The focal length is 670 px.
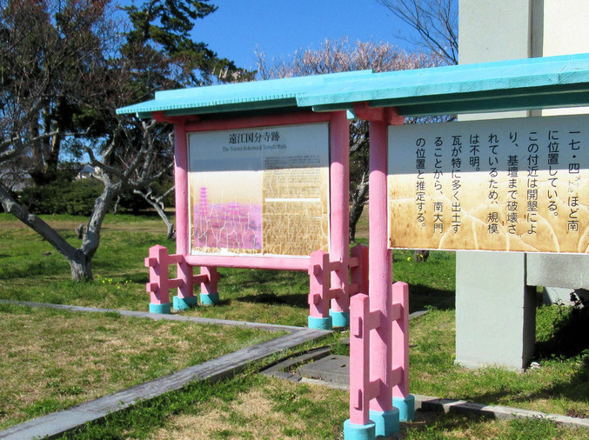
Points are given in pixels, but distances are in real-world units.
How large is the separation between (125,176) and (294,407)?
8.25m

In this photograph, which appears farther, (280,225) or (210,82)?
(210,82)

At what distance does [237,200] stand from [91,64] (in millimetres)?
6071

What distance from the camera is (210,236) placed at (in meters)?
9.40

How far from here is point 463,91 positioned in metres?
3.76

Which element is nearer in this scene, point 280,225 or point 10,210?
point 280,225

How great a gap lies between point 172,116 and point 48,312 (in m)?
3.12

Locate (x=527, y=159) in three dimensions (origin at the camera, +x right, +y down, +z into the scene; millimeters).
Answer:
(1390, -360, 3947)

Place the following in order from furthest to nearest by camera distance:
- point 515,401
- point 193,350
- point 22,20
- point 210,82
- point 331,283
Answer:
1. point 210,82
2. point 22,20
3. point 331,283
4. point 193,350
5. point 515,401

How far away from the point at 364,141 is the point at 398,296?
12.9 meters

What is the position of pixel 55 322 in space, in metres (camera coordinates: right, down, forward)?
(-2.94, 1.26, 8.28)

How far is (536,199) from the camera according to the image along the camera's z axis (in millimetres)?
3910

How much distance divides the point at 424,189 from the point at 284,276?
870 centimetres

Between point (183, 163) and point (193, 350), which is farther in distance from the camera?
point (183, 163)

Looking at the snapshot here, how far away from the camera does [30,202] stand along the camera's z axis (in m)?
30.8

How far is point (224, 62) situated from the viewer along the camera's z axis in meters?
26.3

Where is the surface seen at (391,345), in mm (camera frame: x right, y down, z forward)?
(651, 847, 4436)

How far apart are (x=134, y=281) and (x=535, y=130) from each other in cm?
971

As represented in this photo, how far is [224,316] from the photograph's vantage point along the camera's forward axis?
29.4ft

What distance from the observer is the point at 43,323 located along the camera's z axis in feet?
26.9

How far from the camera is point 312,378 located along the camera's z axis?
583 centimetres

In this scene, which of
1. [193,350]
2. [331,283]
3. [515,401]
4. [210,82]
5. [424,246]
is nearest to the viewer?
[424,246]

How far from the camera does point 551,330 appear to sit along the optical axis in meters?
7.44
